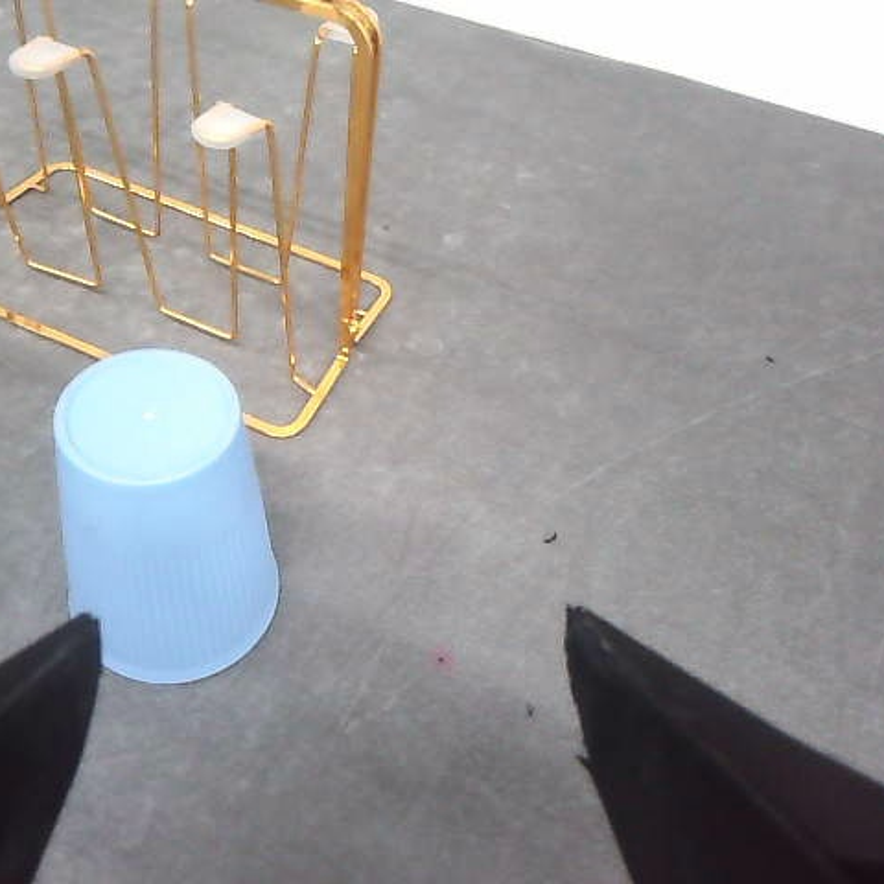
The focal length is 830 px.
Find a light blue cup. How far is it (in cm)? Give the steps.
Position in the image: (168, 557)
Opposite edges: (64, 525), (262, 506)
Apparent span = sqrt((262 - 64)^2 + (525 - 506)^2) = 199 px
Physical span ≈ 6.5 cm
Depth = focal length * physical span / apparent span = 830 * 6.5 / 199 = 27.1 cm
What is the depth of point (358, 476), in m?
0.380
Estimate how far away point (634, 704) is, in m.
0.102
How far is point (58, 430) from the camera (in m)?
0.251
